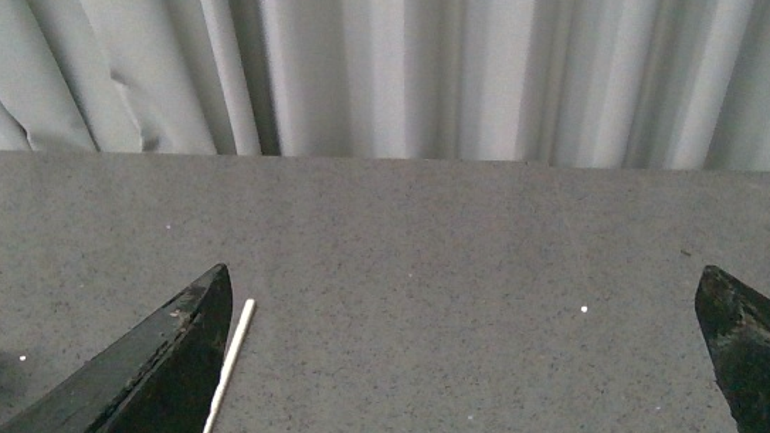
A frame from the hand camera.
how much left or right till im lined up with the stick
Best guess: 142 millimetres left.
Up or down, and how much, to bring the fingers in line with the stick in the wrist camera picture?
Target offset 282 millimetres down.
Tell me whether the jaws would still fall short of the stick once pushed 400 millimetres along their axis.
No
